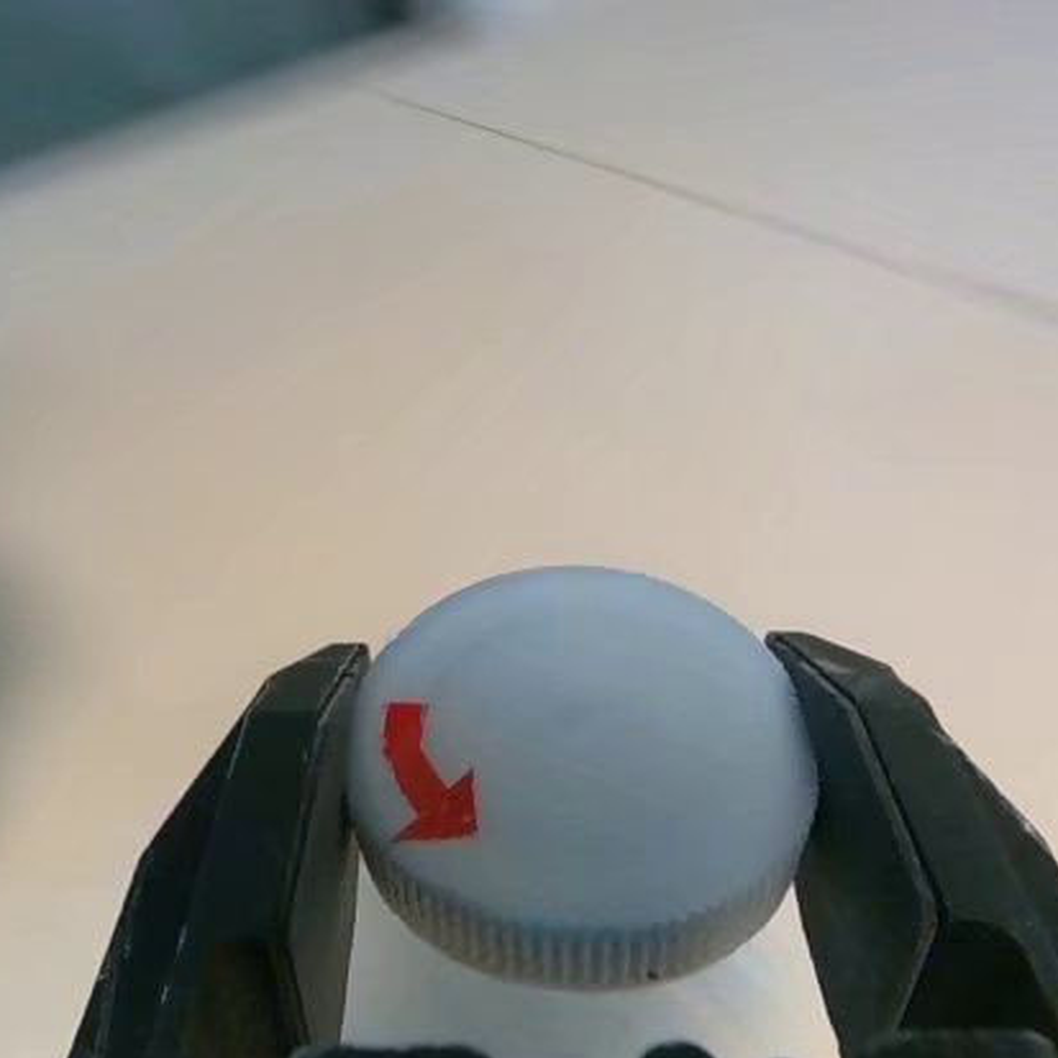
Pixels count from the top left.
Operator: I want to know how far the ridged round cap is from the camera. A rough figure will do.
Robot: 101 mm
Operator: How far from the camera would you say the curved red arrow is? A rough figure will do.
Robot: 99 mm
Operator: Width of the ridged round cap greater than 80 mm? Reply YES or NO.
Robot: NO
